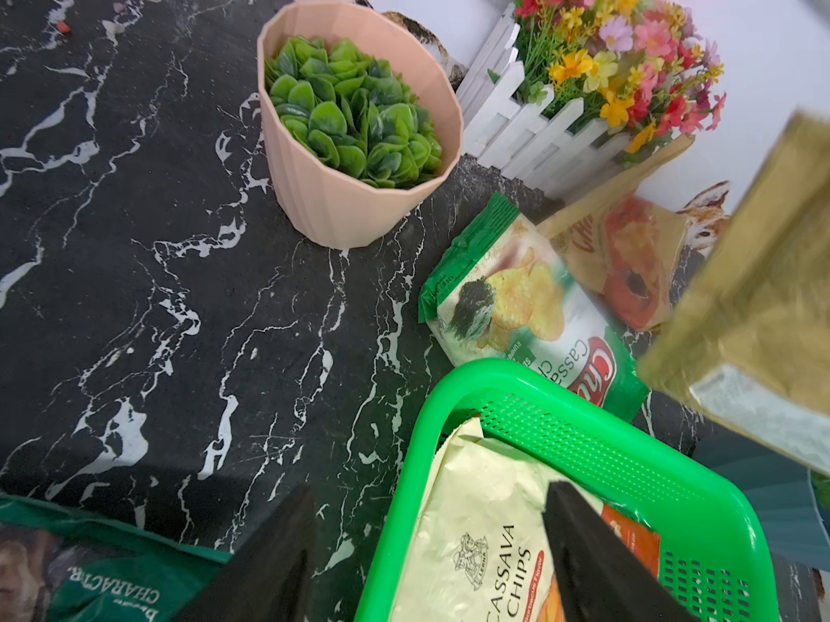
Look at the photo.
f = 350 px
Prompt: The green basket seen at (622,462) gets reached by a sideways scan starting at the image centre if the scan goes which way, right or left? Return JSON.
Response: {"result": "right"}

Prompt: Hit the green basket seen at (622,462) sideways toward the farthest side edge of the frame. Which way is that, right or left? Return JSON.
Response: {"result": "left"}

